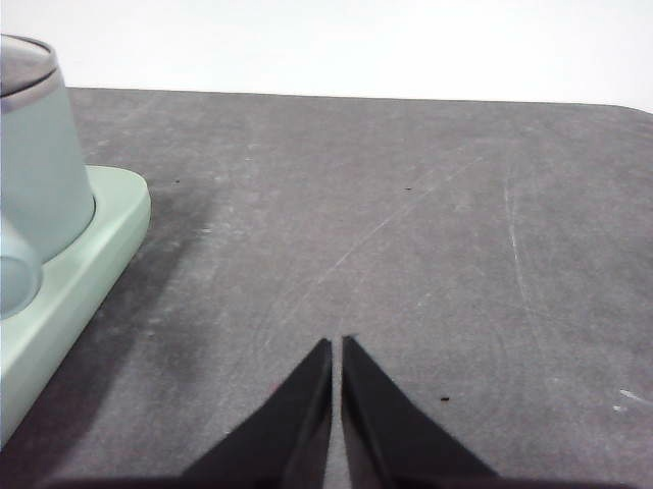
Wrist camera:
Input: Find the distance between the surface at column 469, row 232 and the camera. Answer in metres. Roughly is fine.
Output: 0.39 meters.
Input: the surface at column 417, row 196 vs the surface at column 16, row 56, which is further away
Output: The surface at column 417, row 196.
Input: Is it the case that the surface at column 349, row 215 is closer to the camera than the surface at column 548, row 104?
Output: Yep.
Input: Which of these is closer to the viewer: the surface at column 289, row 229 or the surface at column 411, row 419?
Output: The surface at column 411, row 419.
